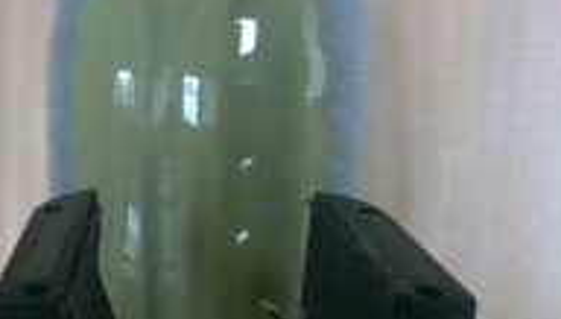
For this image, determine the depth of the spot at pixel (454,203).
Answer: 18.8 centimeters
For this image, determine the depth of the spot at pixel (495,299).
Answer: 18.8 centimeters
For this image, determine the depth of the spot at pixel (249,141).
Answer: 18.2 centimeters
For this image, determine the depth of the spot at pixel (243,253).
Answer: 18.7 centimeters
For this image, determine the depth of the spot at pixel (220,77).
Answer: 17.9 centimeters
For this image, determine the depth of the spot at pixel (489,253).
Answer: 18.7 centimeters
